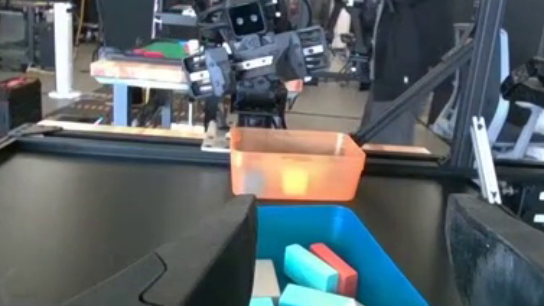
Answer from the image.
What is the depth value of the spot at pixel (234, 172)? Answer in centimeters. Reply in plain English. Along the camera's viewing axis, the spot at pixel (234, 172) is 62.7cm out.
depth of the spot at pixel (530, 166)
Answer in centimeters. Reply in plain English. The depth of the spot at pixel (530, 166) is 81.7cm.
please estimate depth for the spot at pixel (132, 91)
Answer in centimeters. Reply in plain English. Seen from the camera, the spot at pixel (132, 91) lies at a depth of 188.7cm.
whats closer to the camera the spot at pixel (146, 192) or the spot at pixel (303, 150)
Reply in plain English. Of the spot at pixel (146, 192) and the spot at pixel (303, 150), the one in front from the camera's view is the spot at pixel (146, 192).
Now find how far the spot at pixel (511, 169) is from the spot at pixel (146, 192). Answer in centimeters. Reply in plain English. From the spot at pixel (146, 192) to the spot at pixel (511, 169) it is 61.2cm.
